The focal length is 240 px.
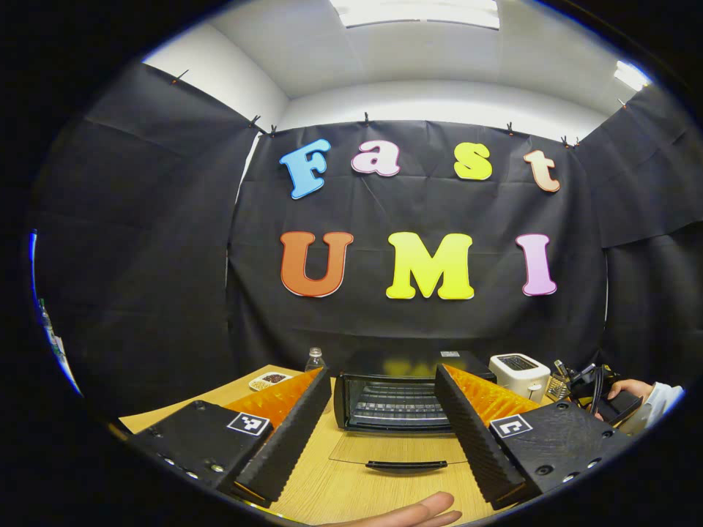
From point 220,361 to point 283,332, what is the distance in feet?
1.14

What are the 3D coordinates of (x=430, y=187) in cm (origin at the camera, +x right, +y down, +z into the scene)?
(33.2, -37.9, 92.9)

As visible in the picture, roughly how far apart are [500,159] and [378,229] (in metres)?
0.74

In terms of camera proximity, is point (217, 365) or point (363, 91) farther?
point (363, 91)

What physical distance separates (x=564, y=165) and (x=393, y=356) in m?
1.28

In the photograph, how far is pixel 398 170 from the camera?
0.97 m

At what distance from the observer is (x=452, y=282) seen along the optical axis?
83.2 centimetres

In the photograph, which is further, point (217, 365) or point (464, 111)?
point (464, 111)

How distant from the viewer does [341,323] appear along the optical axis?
87.0 cm

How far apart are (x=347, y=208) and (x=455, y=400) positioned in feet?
3.06

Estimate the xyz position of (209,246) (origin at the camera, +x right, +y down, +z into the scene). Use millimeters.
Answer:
(-596, -82, 839)

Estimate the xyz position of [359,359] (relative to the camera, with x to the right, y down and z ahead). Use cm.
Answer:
(1.1, 25.5, 50.6)

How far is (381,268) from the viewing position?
89.2 cm

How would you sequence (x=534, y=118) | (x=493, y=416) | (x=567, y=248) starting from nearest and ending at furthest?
(x=493, y=416) < (x=567, y=248) < (x=534, y=118)

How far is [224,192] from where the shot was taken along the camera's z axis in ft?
2.95

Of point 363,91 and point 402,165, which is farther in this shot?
point 363,91

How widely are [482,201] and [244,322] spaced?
1.20 metres

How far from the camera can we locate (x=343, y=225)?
37.34 inches

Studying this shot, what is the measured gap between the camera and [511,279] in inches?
29.68

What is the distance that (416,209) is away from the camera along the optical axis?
920 millimetres

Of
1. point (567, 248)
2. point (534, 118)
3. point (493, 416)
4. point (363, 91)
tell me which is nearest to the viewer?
point (493, 416)

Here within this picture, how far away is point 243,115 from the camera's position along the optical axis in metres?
1.00

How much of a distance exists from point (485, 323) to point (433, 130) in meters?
1.08
